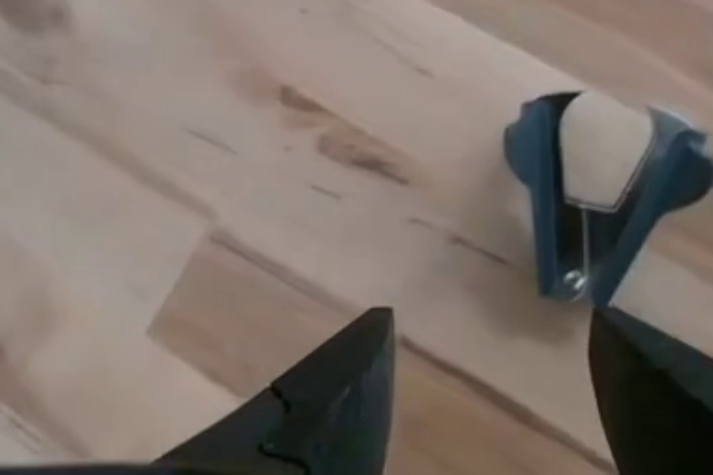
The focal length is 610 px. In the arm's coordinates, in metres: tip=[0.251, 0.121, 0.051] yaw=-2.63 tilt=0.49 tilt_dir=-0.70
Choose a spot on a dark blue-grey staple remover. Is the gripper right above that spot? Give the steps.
Dark blue-grey staple remover: pixel (612, 166)
Going straight down, the gripper lands at: (522, 314)
Offset right in the image ≈ 0.026 m
Offset up in the image ≈ 0.042 m
Image right, in the arm's axes = (cos(yaw), sin(yaw)) = (cos(-2.63), sin(-2.63)) = (-0.872, -0.490)
Image up, in the arm's axes = (-sin(yaw), cos(yaw)) = (0.490, -0.872)
Move = offset right × image right + offset up × image up = 0.026 × (-0.872, -0.490) + 0.042 × (0.490, -0.872) = (-0.002, -0.049) m
New position = tip + move = (0.251, 0.121) + (-0.002, -0.049) = (0.249, 0.072) m
Length of the move = √((-0.002)² + (-0.049)²) = 0.049 m
Lined up (within 0.02 m)? 0.049 ≥ 0.02, so no
